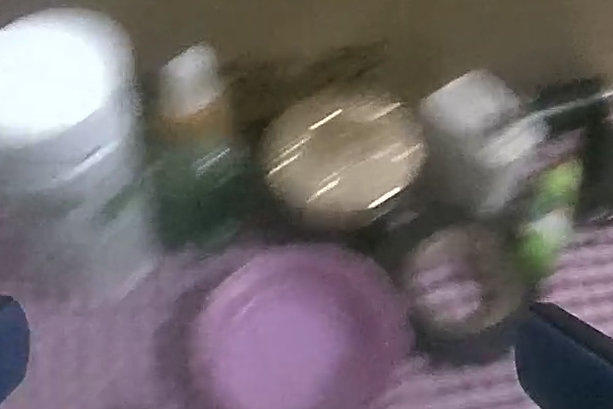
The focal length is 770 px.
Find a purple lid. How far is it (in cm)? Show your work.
Pixel: (300, 341)
Edge pixels: (215, 290), (384, 392)
Size in pixels = √((384 - 215)² + (392 - 290)²) = 197 px
Physical size ≈ 6.7 cm
Depth = focal length · physical size / size in pixels = 770 · 6.7 / 197 = 26.2 cm
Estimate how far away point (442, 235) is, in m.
0.28
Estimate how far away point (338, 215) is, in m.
0.26
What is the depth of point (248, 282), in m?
0.26
